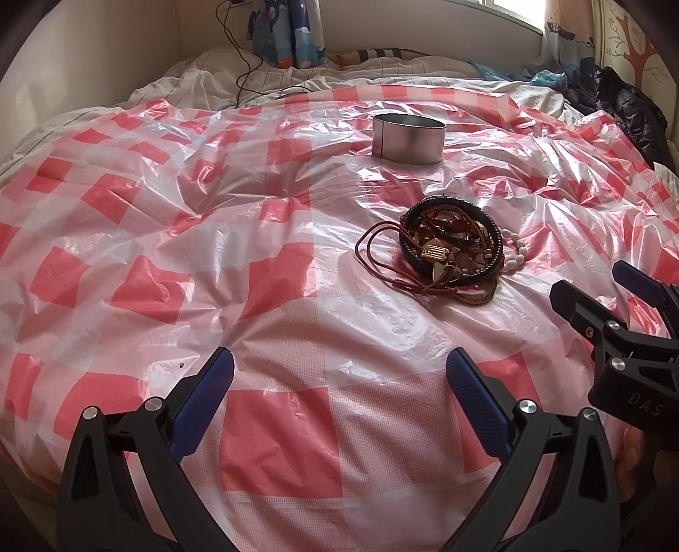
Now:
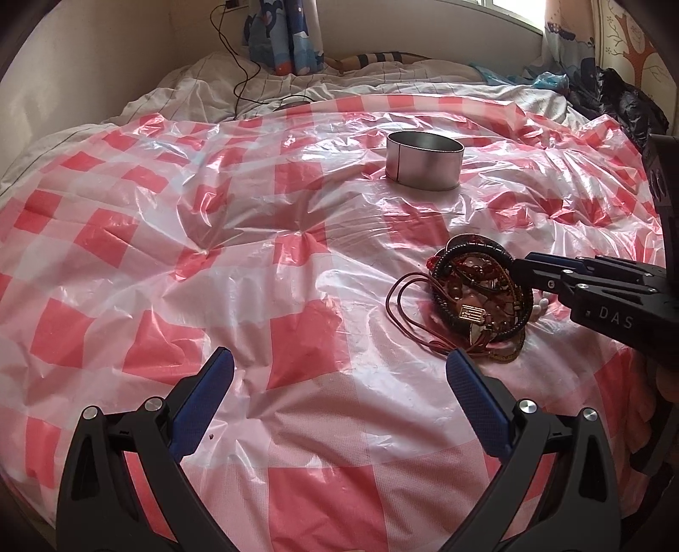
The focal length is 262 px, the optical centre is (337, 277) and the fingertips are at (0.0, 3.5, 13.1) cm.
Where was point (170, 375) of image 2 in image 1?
[154, 310]
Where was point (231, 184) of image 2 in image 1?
[228, 158]
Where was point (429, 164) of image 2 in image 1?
[411, 139]
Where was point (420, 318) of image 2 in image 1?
[388, 262]
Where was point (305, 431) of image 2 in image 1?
[267, 355]
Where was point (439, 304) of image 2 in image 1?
[405, 249]
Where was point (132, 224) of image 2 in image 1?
[135, 187]
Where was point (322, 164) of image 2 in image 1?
[312, 141]
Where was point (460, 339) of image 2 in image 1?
[427, 281]
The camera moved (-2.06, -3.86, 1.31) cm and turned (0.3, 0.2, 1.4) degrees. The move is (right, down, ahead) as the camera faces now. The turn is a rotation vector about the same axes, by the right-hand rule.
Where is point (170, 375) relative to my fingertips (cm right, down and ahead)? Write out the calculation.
Match in image 1: (154, 310)
Lens distortion: too large to triangulate
Estimated depth ~ 14.3 cm
Right of the camera ~ -11.4 cm
Down from the camera ~ 6.7 cm
Offset = (right, down, depth) - fingertips = (-11.4, 6.7, 14.3) - (0.0, 3.5, 13.1) = (-11.4, 3.2, 1.2) cm
Is that point where the fingertips would close? no
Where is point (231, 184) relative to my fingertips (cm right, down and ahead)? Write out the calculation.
Match in image 1: (228, 158)
Lens distortion: too large to triangulate
Estimated depth ~ 28.8 cm
Right of the camera ~ -12.9 cm
Down from the camera ~ -11.3 cm
Offset = (right, down, depth) - fingertips = (-12.9, -11.3, 28.8) - (0.0, 3.5, 13.1) = (-12.9, -14.8, 15.7) cm
Is that point where the fingertips would close? no
